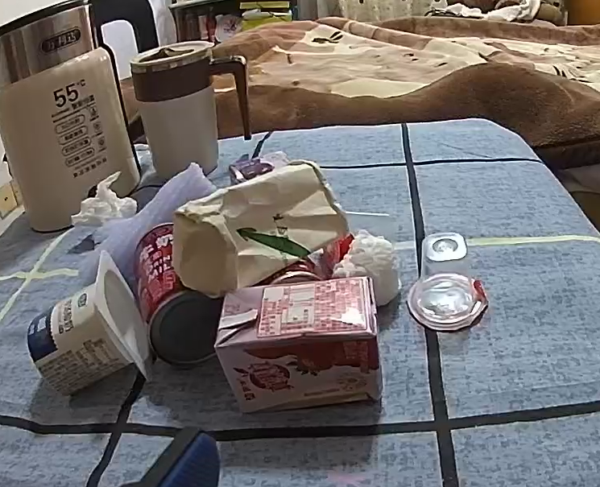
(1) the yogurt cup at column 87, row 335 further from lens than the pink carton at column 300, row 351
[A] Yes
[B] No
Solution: [A]
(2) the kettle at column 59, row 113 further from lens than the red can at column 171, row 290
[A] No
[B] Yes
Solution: [B]
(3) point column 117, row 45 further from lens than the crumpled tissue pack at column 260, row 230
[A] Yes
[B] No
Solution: [A]
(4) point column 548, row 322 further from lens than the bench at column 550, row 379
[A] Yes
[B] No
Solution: [A]
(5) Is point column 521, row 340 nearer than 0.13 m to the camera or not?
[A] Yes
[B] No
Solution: [B]
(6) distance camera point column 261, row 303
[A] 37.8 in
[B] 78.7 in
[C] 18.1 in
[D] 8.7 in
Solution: [D]
